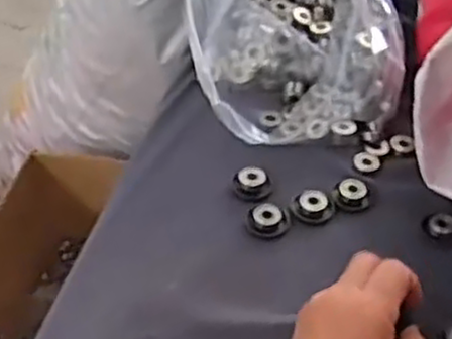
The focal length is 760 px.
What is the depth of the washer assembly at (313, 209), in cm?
60.0
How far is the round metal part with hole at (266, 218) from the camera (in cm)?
58.7
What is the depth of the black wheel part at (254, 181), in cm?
60.9
